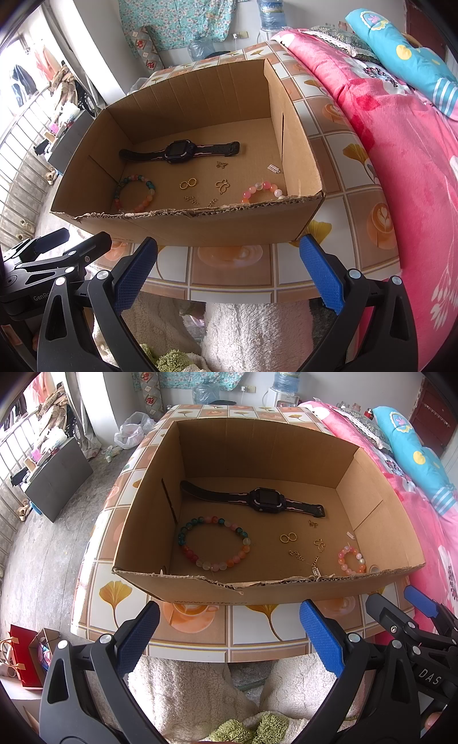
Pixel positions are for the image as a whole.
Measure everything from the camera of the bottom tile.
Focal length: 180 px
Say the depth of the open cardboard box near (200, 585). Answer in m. 0.105 m
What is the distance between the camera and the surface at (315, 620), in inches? 3.4 in
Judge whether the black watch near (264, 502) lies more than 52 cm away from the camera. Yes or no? no
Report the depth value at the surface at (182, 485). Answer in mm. 244 mm
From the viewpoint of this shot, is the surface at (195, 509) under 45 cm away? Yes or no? yes
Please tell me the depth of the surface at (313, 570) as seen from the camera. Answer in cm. 22.3 cm
